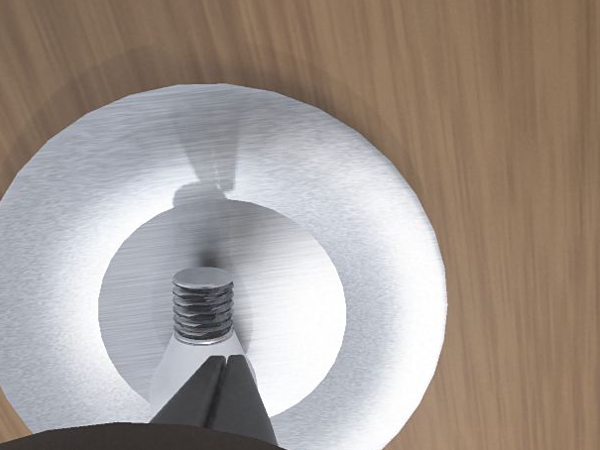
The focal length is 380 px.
Question: How far from the tips of my gripper is the plate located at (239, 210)? Measure in metres. Return JSON.
Answer: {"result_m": 0.073}

Question: From the hand camera, give point (323, 85)'s vertical offset from the gripper centerline. Measure in metres. Return JSON. Use signs: + is down.
Answer: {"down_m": -0.107}

Question: The bulb relative to the end effector axis, up/down, as seen from the wrist camera? Measure in metres. Return JSON. Count down as positive.
Answer: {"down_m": -0.006}

Question: Looking down the gripper's axis, how far ahead of the tips is the bulb? Measure in metres. Return JSON.
Answer: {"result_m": 0.020}

